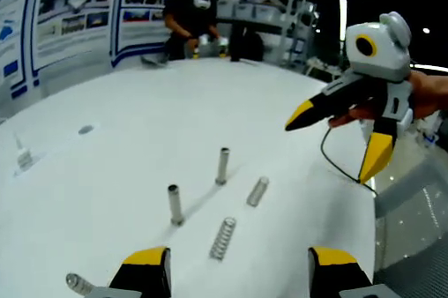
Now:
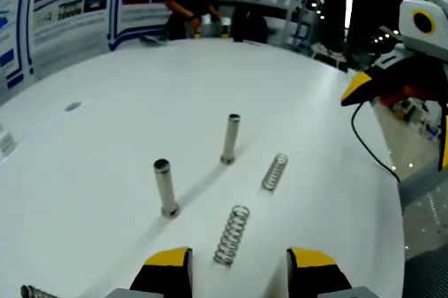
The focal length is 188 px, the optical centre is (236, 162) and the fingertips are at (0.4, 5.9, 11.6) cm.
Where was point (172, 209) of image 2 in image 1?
[179, 220]
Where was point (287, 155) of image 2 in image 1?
[268, 178]
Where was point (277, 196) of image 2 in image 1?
[259, 210]
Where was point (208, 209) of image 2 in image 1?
[205, 219]
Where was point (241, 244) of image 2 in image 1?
[230, 245]
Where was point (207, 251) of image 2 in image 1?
[204, 250]
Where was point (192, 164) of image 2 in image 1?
[193, 185]
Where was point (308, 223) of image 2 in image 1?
[283, 231]
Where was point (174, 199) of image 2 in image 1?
[181, 213]
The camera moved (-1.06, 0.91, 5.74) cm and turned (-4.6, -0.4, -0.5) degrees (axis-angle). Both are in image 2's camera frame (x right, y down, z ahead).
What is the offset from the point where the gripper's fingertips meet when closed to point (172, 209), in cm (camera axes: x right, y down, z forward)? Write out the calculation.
Match in image 1: (179, 220)
Lens distortion: small
Without the rotation = (179, 220) rotated by (4.6, 0.4, 0.5) degrees = (181, 203)
Shift in x = 181 - 172 = 9 px, too small to triangulate
Depth by eye: about 14.8 cm
Right of the camera: about -5.4 cm
Down from the camera: about 4.0 cm
Offset = (right, down, depth) - fingertips = (-5.4, 4.0, 14.8) - (0.4, 5.9, 11.6) = (-5.8, -1.9, 3.2) cm
Would closing now pinch that exact spot? no
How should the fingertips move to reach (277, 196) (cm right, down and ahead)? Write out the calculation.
Match in image 1: (259, 210)
Lens distortion: small
Without the rotation = (259, 210) rotated by (4.6, 0.4, 0.5) degrees = (260, 194)
Shift in x = 260 - 277 = -17 px
Pixels from centre = 260 - 236 = 24 px
Depth = (focal length * move right - pixels from centre * move ahead) / shift = (188 * (-1.06) - 24 * 5.74) / (-17) = (-199.28 - 137.76) / (-17) = -337.04 / (-17) = 19.8 cm
Right of the camera = (x - centre x) * depth / focal length = (277 - 236) * 19.8 / 188 = 4.3 cm
Down from the camera = (y - centre y) * depth / focal length = (196 - 162) * 19.8 / 188 = 3.6 cm
Offset = (right, down, depth) - fingertips = (4.3, 3.6, 19.8) - (0.4, 5.9, 11.6) = (3.9, -2.3, 8.2) cm
Would closing now pinch that exact spot? no
